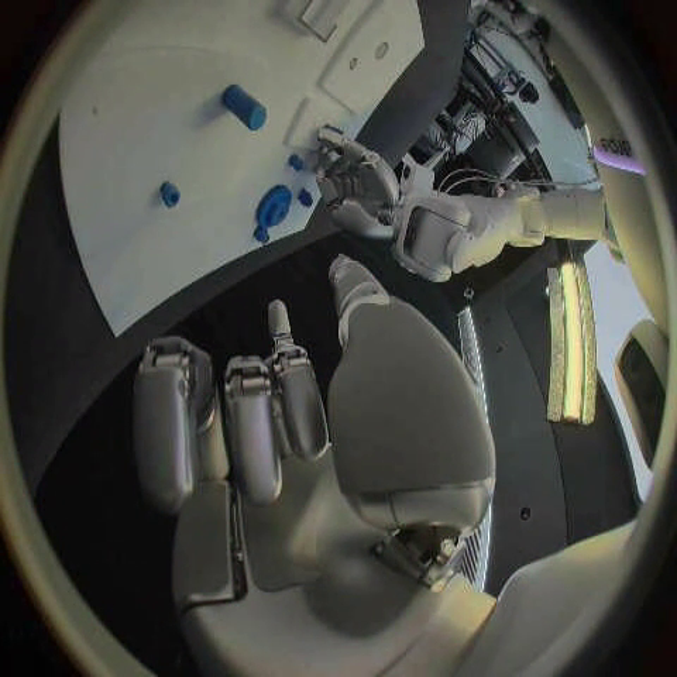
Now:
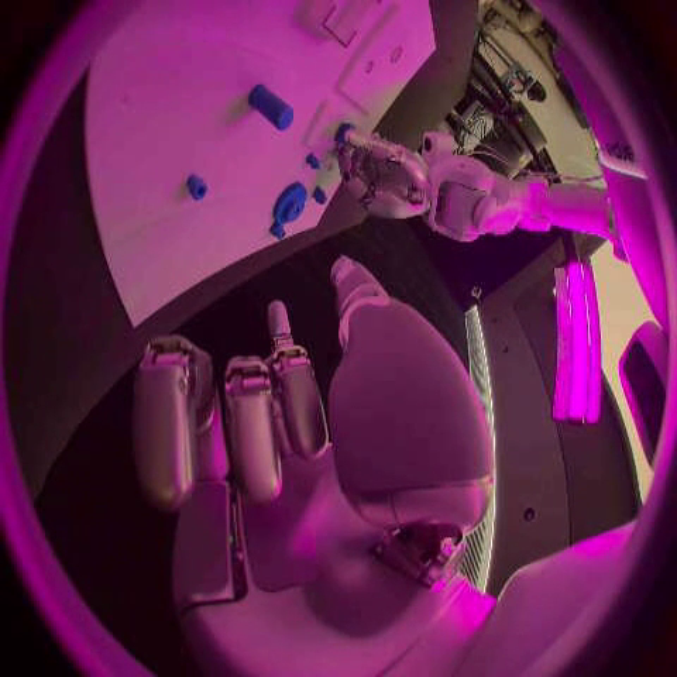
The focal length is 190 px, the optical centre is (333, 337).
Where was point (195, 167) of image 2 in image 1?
[168, 173]
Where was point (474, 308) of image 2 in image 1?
[467, 309]
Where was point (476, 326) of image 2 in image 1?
[468, 327]
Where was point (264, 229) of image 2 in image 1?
[248, 233]
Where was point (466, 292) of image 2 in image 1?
[458, 293]
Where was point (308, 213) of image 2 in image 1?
[293, 216]
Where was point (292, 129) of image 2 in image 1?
[267, 129]
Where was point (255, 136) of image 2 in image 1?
[230, 138]
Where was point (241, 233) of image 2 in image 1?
[222, 239]
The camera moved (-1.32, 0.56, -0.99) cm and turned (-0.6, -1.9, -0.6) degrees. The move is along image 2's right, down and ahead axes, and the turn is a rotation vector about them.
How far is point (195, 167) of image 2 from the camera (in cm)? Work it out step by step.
Same point in image 1: (168, 173)
Lens distortion: too large to triangulate
Estimated depth ≈ 10.1 cm
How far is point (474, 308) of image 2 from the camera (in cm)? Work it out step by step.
Same point in image 1: (467, 309)
Lens distortion: too large to triangulate
Estimated depth ≈ 226.2 cm
